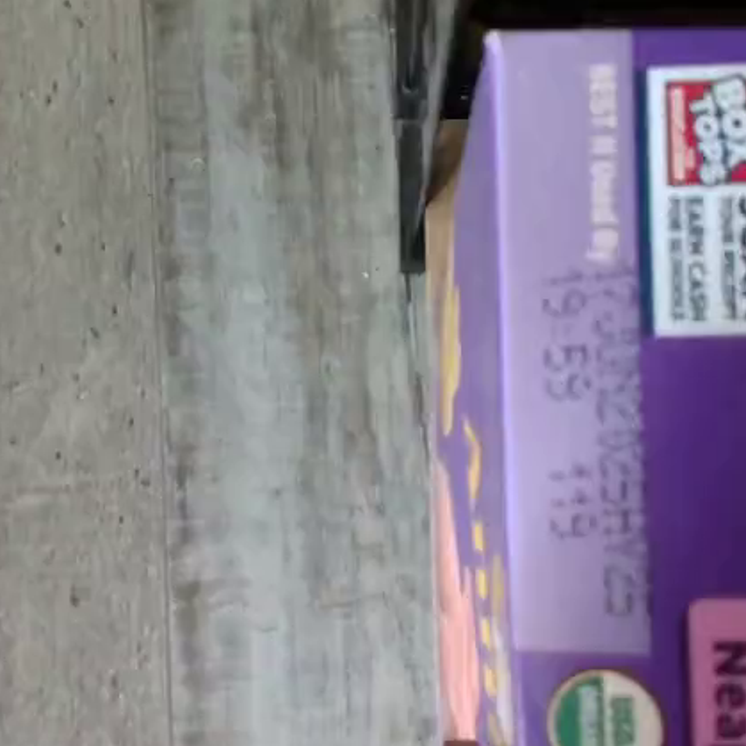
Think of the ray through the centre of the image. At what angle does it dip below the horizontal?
86°.
